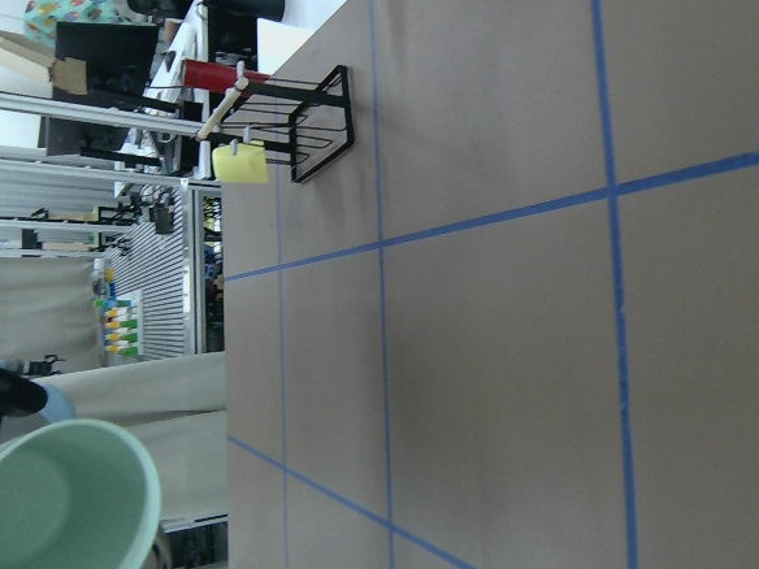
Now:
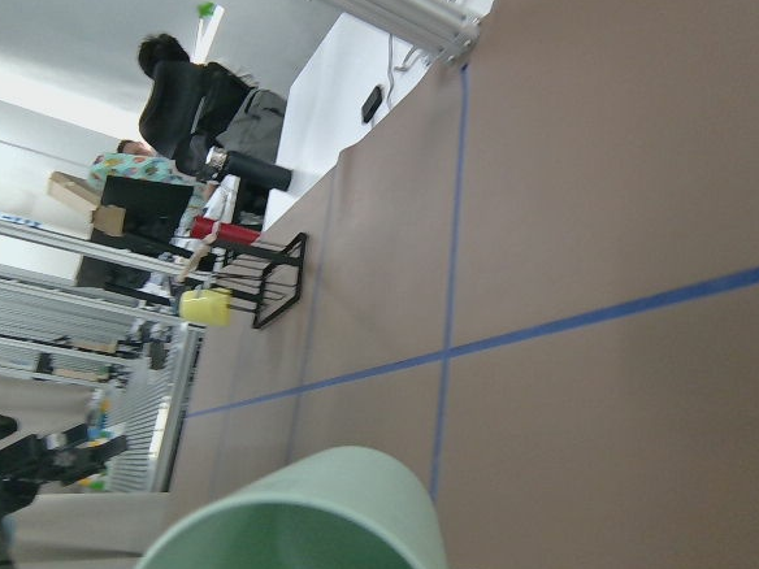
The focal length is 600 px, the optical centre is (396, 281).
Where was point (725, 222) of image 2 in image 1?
out of view
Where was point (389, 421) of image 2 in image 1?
[528, 273]
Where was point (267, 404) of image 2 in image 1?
[335, 263]
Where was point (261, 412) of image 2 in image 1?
[330, 272]
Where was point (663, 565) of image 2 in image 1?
out of view
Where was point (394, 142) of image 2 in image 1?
out of view
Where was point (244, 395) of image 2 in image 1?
[301, 255]
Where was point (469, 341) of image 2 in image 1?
[649, 171]
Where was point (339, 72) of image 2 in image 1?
out of view
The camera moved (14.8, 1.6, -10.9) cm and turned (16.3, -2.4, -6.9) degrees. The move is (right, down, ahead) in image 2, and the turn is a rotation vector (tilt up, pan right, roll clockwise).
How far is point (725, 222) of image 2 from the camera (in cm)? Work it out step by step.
Match in image 1: out of view, so can't triangulate
Depth ≈ 37.9 cm
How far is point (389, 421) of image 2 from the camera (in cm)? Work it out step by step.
Match in image 1: (528, 273)
Lens distortion: small
Corrected for the turn = (528, 273) rotated by (-16.3, 2.4, 6.9) degrees = (550, 467)
Disparity in x = 550 − 389 = 161 px
Pixels from centre = 550 − 396 = 154 px
Depth = (focal length × move right − pixels from centre × move ahead) ÷ disparity = (600 × 14.8 − 154 × (-10.9)) ÷ 161 = (8880 − (-1678.6)) ÷ 161 = 10558.6 ÷ 161 = 65.6 cm
